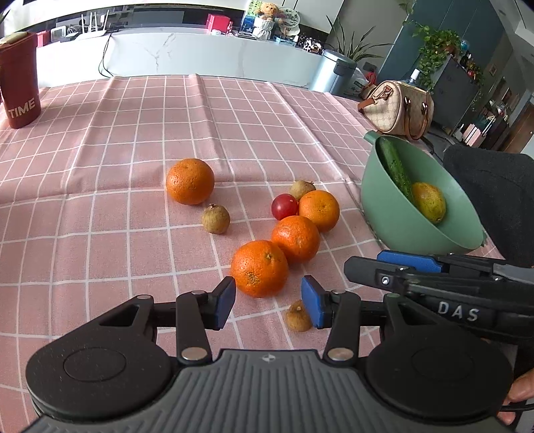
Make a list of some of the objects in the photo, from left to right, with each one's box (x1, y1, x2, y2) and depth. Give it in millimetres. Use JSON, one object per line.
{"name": "orange fruit", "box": [166, 159, 215, 205], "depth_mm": 211}
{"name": "small brown fruit", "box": [202, 204, 230, 234], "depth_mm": 208}
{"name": "orange fruit", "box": [230, 240, 289, 298], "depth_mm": 177}
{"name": "teddy bear", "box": [255, 2, 278, 21], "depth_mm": 1258}
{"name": "orange fruit", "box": [271, 216, 320, 262], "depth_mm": 201}
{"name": "red cherry tomato", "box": [271, 194, 298, 220], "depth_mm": 241}
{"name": "small brown fruit", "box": [286, 300, 312, 332], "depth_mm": 175}
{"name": "small brown fruit", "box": [289, 181, 316, 201], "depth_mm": 265}
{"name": "orange fruit", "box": [299, 190, 340, 232], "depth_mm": 238}
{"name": "metal trash can", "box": [309, 50, 357, 96], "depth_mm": 1342}
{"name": "green potted plant", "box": [327, 16, 392, 63], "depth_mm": 1644}
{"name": "beige handbag", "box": [358, 81, 434, 140], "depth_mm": 463}
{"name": "green bowl", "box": [361, 132, 484, 254], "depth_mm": 231}
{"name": "green cucumber", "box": [377, 137, 415, 205], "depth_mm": 271}
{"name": "yellow green fruit", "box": [412, 183, 446, 224], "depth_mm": 291}

